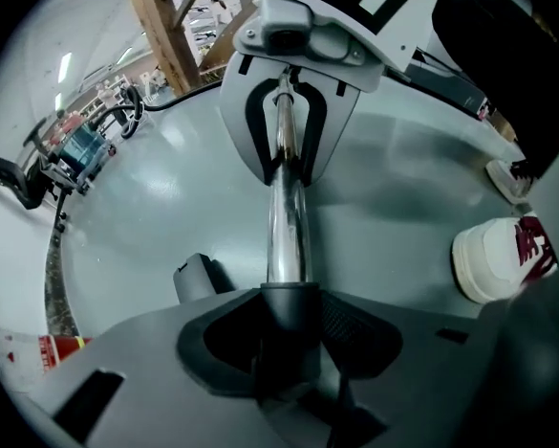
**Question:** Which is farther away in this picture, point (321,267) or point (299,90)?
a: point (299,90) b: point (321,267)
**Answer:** b

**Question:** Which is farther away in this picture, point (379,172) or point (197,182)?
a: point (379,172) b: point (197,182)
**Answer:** b

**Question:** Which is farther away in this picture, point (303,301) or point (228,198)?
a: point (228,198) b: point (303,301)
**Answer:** a

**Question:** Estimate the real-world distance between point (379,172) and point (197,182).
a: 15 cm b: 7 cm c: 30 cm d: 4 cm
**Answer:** c

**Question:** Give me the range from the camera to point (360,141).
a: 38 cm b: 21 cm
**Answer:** b

